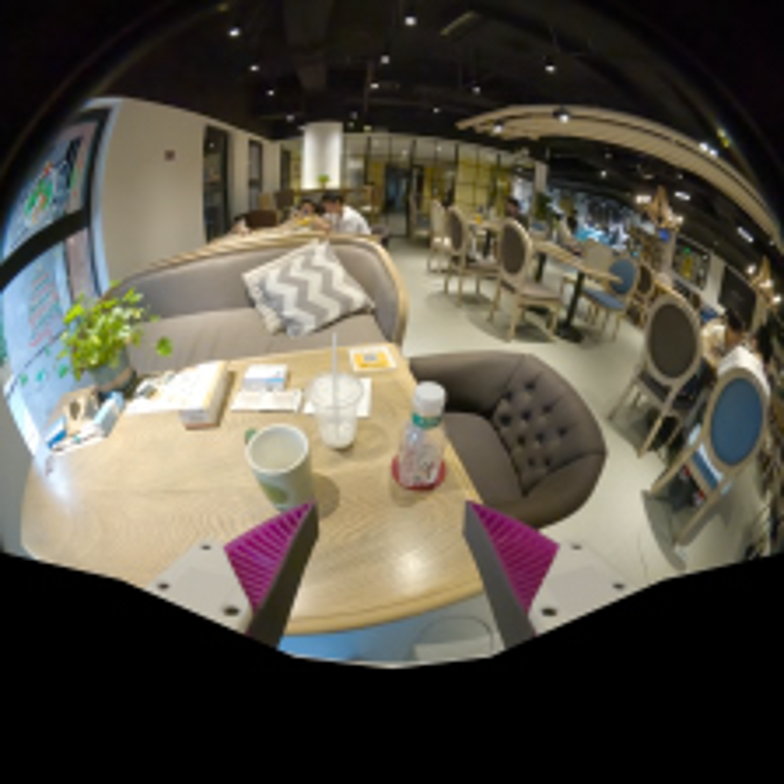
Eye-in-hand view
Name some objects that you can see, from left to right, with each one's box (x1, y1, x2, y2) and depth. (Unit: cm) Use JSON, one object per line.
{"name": "gray sofa", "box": [119, 238, 406, 374], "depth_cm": 133.7}
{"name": "book", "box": [231, 388, 301, 413], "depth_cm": 57.9}
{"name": "book", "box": [242, 364, 287, 392], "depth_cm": 61.7}
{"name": "white mug", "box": [245, 424, 315, 511], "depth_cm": 42.2}
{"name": "chevron throw pillow", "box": [259, 245, 374, 336], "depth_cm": 125.5}
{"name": "clear plastic cup", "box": [308, 374, 364, 448], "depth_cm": 44.5}
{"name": "book", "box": [350, 346, 396, 371], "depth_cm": 73.6}
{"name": "plastic bottle", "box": [399, 382, 444, 486], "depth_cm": 39.3}
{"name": "brown tufted armchair", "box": [410, 350, 606, 528], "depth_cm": 78.0}
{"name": "green potted plant", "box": [532, 192, 556, 231], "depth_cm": 495.4}
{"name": "blue wooden chair", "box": [581, 259, 640, 340], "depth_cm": 252.6}

